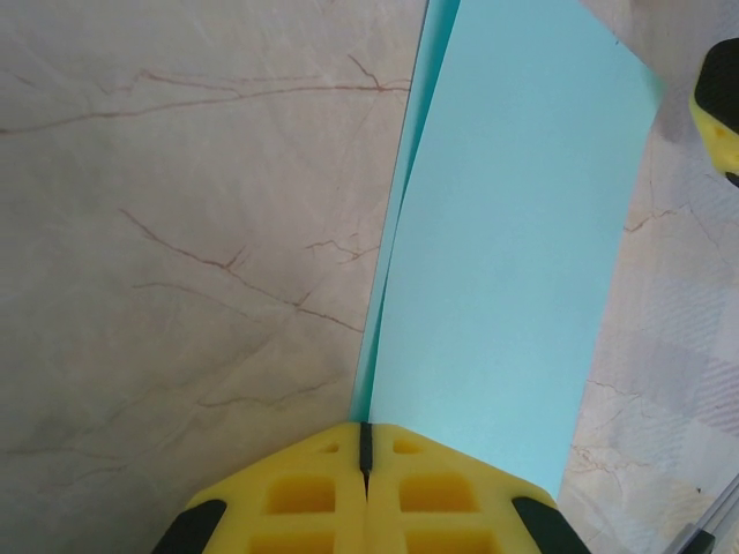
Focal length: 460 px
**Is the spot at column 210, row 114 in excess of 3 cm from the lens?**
yes

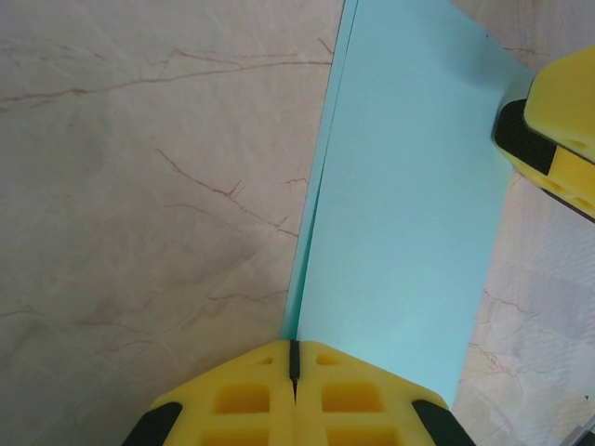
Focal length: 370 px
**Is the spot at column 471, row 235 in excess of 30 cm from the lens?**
no

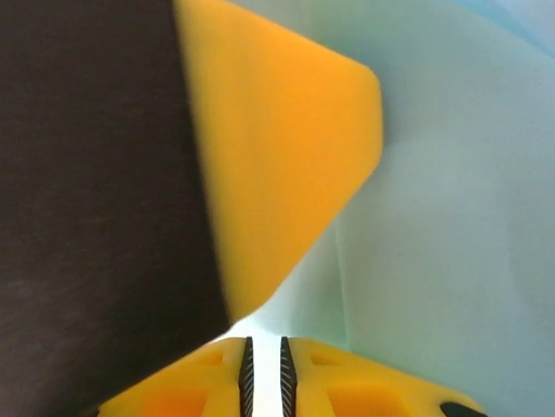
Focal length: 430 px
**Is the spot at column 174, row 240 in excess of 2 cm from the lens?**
yes

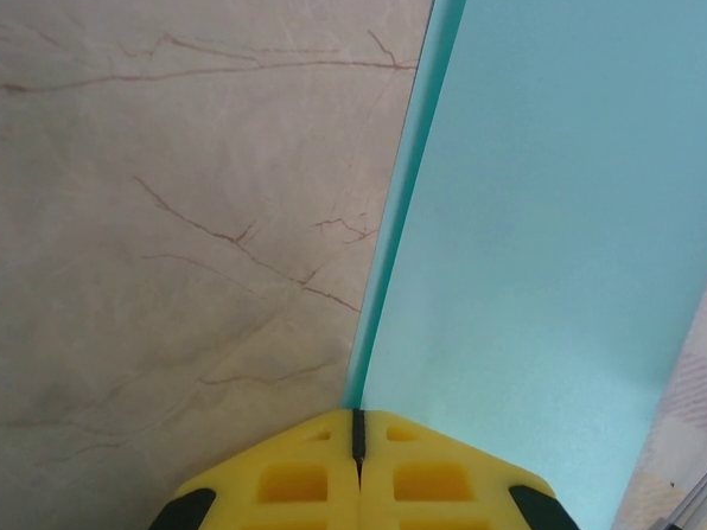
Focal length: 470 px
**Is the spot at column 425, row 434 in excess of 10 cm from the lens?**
no

